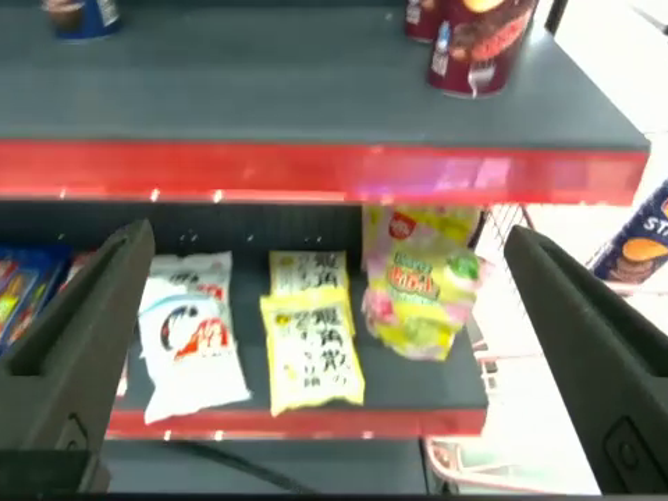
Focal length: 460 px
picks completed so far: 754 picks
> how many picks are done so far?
754 picks are done so far.
> Along the viewing direction, how far away is the shelf located at column 244, row 166 in inches? Answer in a sentence.
The z-distance from the camera to the shelf located at column 244, row 166 is 12.6 in.
> For the spot at column 279, row 71 and the spot at column 528, row 479, whose distance to the camera is larger? Answer in a sentence.
Between the spot at column 279, row 71 and the spot at column 528, row 479, the more distant from the lens is the spot at column 528, row 479.
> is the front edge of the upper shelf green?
no, it's red
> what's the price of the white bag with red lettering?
Can't tell the price from this photo.
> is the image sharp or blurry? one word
Blurry
> Determine the distance from the spot at column 279, row 71 to the shelf located at column 244, row 166. Use inches. Answer in a sentence.
The distance from the spot at column 279, row 71 to the shelf located at column 244, row 166 is 5.0 in.
